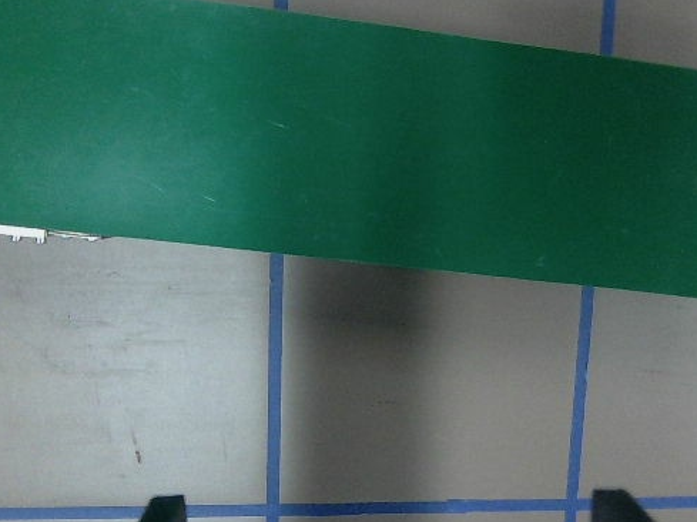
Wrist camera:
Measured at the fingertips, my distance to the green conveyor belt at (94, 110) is 0.33 m.
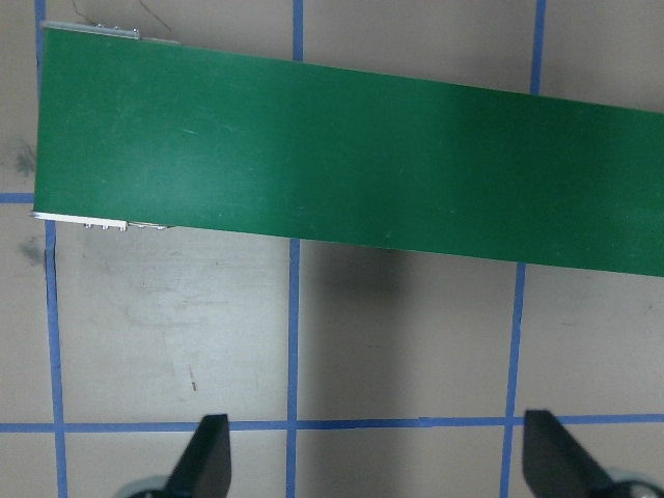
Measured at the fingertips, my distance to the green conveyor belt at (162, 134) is 0.33 m.
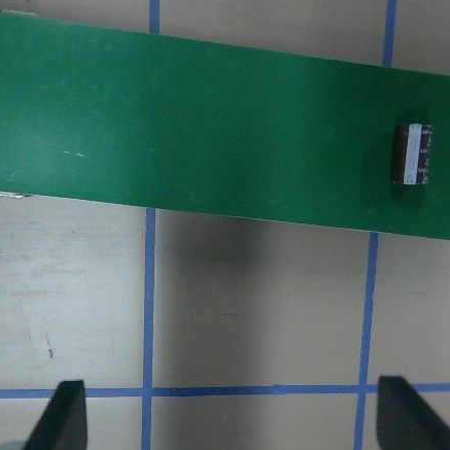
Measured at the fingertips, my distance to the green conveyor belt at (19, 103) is 0.33 m.
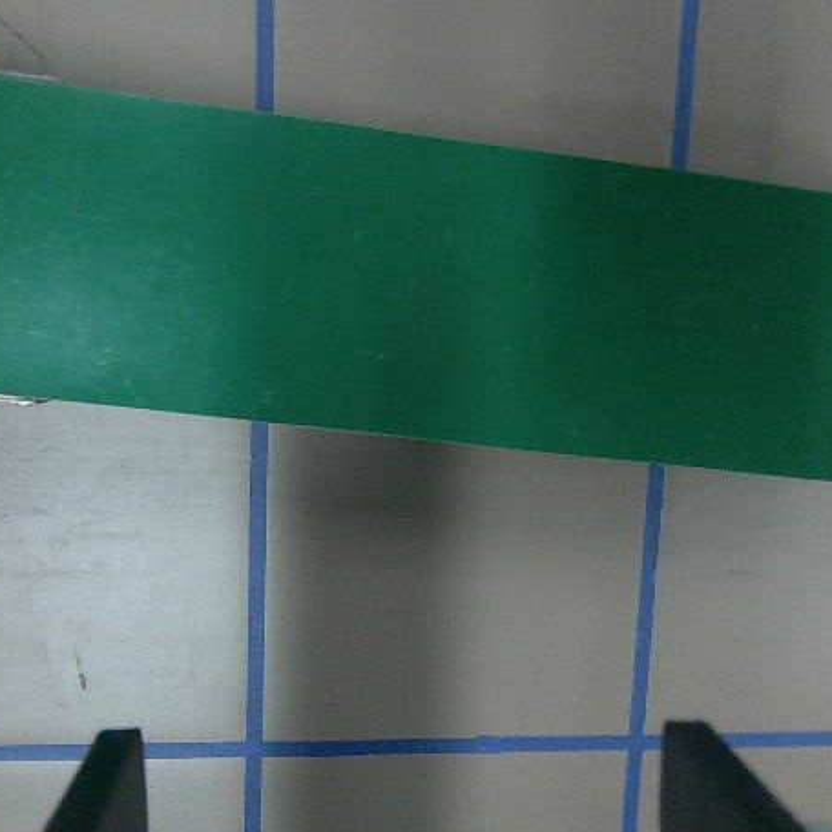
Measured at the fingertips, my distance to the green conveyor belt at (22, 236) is 0.33 m.
